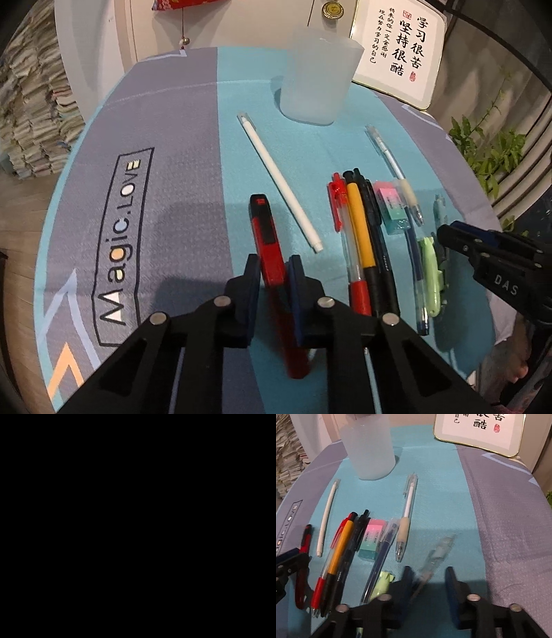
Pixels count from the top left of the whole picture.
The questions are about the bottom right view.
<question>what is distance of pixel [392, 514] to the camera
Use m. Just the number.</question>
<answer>0.173</answer>
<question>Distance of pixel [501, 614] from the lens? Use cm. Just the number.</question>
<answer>5.2</answer>
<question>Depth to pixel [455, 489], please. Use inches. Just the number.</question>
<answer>7.3</answer>
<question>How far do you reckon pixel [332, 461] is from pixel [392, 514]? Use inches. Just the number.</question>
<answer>10.4</answer>
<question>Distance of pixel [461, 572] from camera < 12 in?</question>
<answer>Yes</answer>
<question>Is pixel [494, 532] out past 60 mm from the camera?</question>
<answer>Yes</answer>
